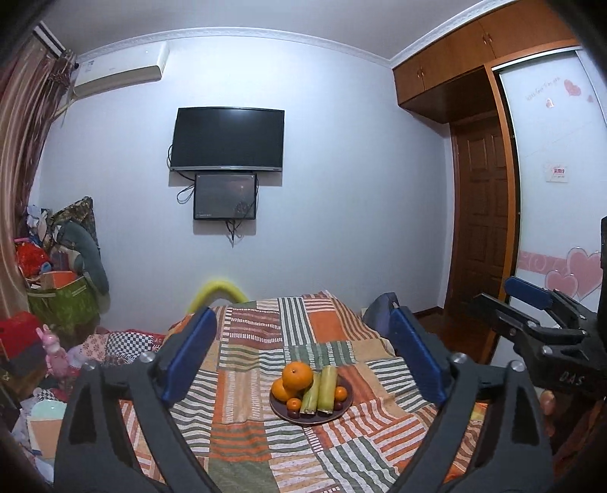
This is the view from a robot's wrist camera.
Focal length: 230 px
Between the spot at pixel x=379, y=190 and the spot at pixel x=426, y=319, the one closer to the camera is the spot at pixel x=379, y=190.
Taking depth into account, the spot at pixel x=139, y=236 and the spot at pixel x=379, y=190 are 1.79 m apart.
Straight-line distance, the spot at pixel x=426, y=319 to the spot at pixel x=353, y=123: 1.96 m.
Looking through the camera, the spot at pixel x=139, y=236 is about 1.26 m away.
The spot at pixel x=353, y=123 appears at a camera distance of 1.62 m.
